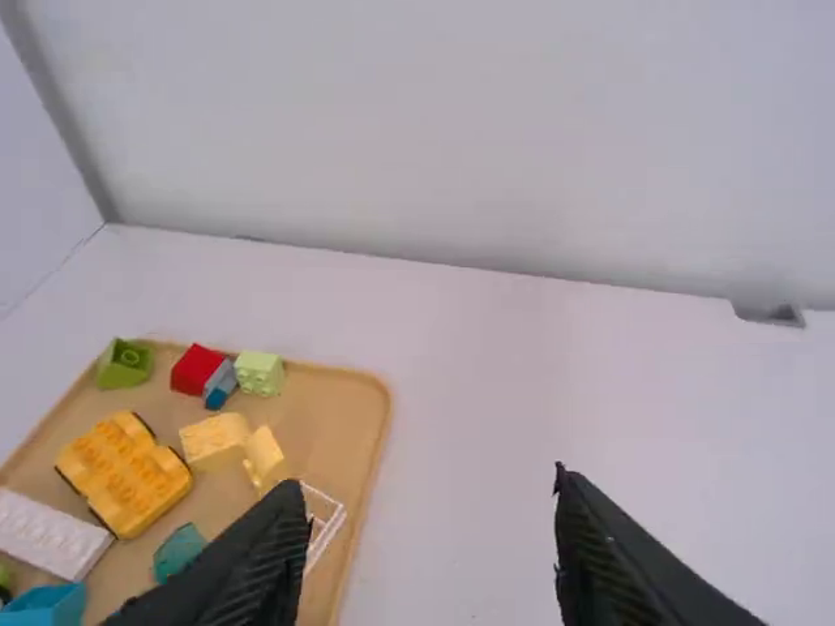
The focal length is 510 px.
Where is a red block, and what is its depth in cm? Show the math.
Pixel: (198, 364)
Endpoints: (180, 392), (207, 349)
Apparent span = √((207 − 180)² + (392 − 349)²) = 51 px
Actual span ≈ 4.1 cm
Depth = focal length × actual span / apparent span = 510 × 4.1 / 51 = 41.0 cm
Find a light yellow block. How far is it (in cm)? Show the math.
Pixel: (213, 442)
Endpoints: (209, 419), (224, 463)
Apparent span = √((224 − 209)² + (463 − 419)²) = 46 px
Actual span ≈ 3.5 cm
Depth = focal length × actual span / apparent span = 510 × 3.5 / 46 = 38.8 cm
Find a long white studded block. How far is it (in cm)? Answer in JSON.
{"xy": [39, 535], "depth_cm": 32.8}
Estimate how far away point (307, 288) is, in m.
0.531
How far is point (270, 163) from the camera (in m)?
0.547
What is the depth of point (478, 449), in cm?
39.7
